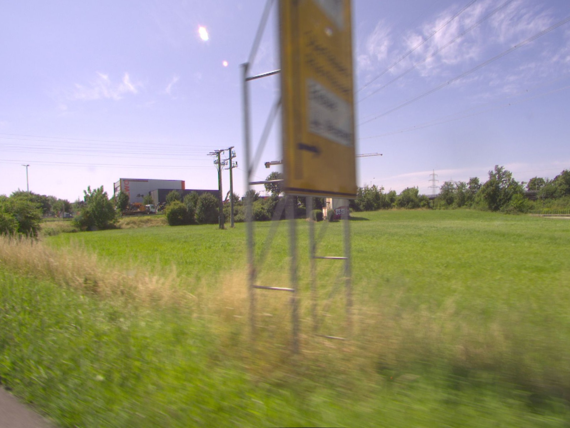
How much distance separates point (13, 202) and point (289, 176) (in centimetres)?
3001

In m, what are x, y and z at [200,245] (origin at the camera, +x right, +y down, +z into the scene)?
(-7.42, 2.71, 31.29)

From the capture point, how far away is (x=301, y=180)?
3.37 m

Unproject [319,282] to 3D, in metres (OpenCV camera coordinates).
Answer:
(1.26, 2.39, 12.60)

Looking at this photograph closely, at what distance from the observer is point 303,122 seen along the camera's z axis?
3.39m

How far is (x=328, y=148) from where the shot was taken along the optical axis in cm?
385

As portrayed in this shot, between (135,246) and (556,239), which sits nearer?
(556,239)

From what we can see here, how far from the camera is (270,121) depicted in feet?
11.1

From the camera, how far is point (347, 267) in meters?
16.8

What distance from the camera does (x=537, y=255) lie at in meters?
18.5

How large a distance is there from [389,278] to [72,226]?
2978 inches

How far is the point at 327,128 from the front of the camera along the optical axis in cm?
388

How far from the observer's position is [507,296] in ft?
32.8

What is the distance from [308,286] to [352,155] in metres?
8.26

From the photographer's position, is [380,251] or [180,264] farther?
[380,251]

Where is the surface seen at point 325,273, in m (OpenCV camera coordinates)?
(1.72, 2.38, 14.51)

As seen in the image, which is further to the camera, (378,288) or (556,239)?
(556,239)

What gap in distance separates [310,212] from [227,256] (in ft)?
62.5

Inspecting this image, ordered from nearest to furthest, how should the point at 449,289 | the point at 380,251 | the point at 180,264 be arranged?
the point at 449,289
the point at 180,264
the point at 380,251

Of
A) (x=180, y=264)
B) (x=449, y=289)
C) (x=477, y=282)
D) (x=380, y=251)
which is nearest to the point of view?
(x=449, y=289)

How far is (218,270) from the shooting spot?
17.1 meters

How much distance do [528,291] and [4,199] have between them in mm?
33166

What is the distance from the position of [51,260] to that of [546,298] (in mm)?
12678
